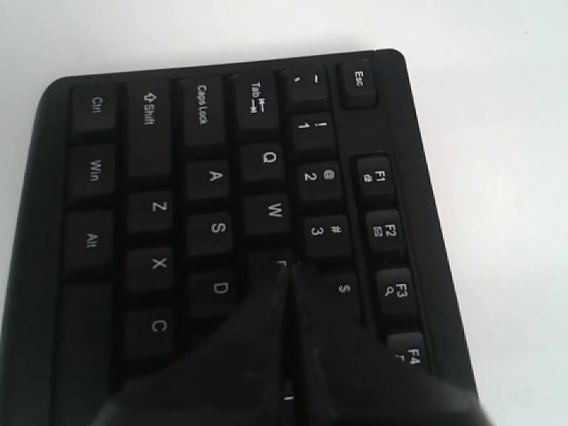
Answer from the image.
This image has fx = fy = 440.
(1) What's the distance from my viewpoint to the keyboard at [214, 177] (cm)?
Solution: 14.7 cm
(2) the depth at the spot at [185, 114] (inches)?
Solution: 6.1 in
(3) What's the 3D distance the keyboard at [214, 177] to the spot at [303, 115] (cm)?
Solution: 3.9 cm
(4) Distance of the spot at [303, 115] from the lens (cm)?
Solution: 15.5 cm
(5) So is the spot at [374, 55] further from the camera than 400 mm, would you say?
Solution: nope
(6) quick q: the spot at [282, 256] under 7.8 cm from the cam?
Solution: nope
